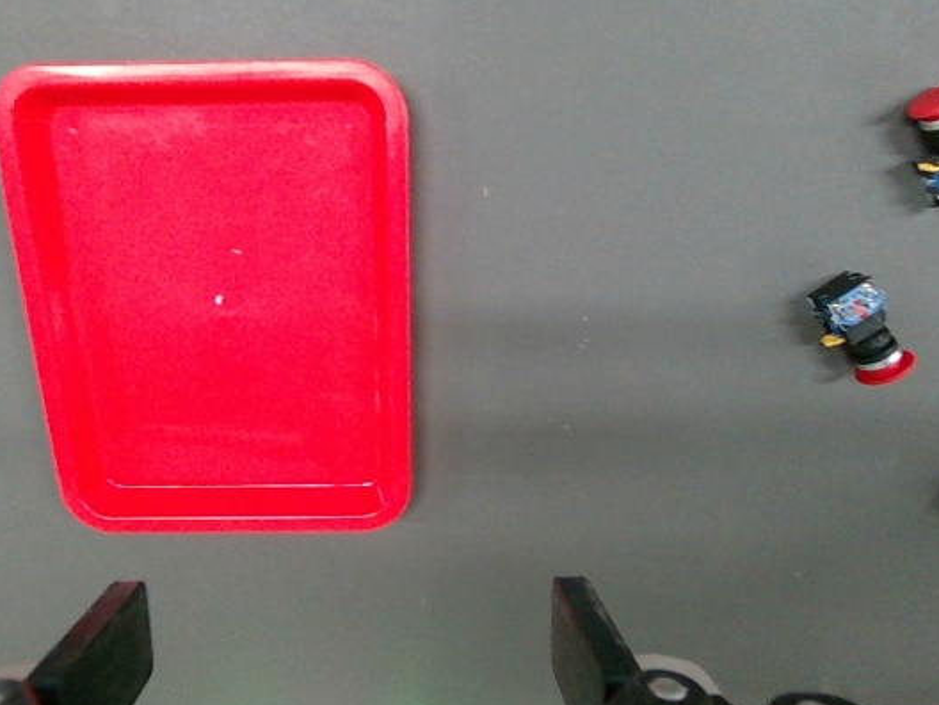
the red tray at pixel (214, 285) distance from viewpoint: 19.4 in
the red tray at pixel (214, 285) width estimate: 10.5 in
